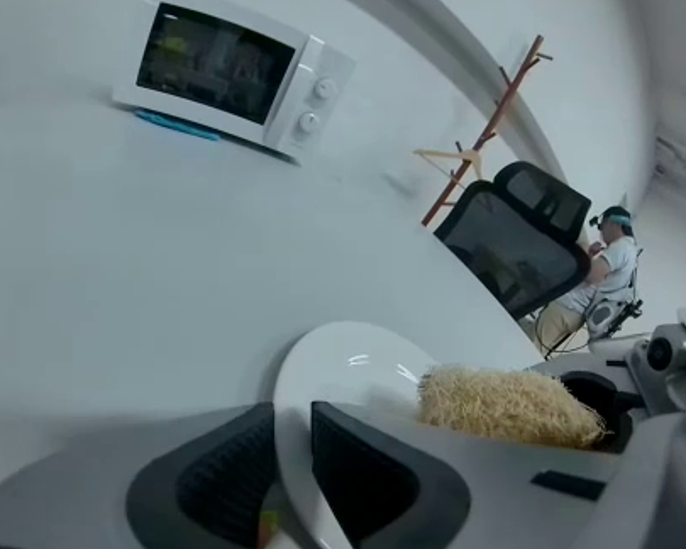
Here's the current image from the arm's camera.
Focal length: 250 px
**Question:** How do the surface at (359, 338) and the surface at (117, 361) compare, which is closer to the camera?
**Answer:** the surface at (117, 361)

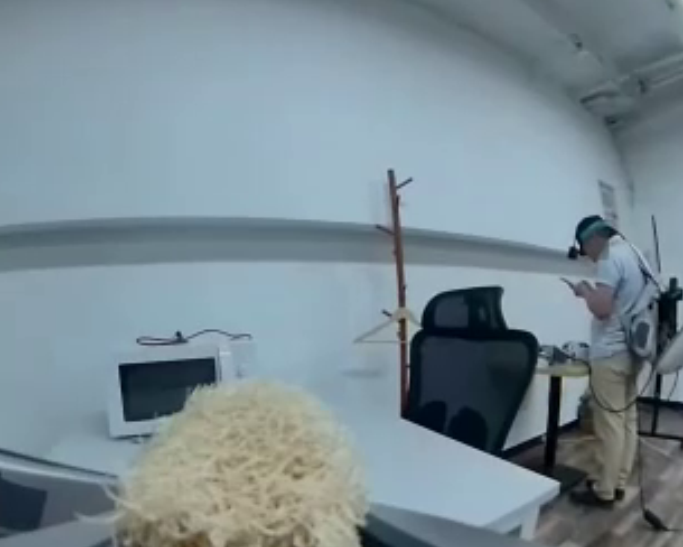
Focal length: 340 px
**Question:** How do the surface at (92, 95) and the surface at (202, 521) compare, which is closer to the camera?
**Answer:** the surface at (202, 521)

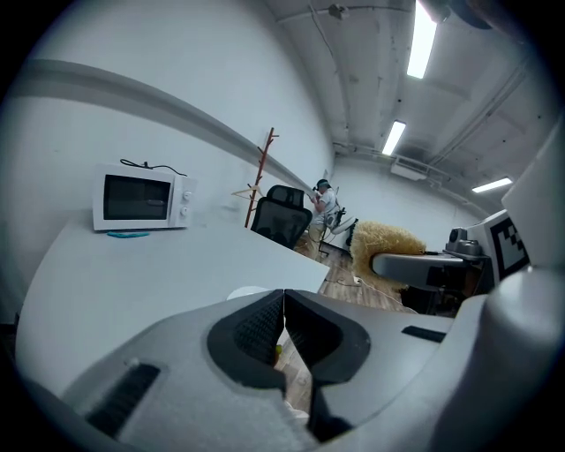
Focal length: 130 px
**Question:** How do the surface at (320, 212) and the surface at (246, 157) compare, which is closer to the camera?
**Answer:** the surface at (246, 157)

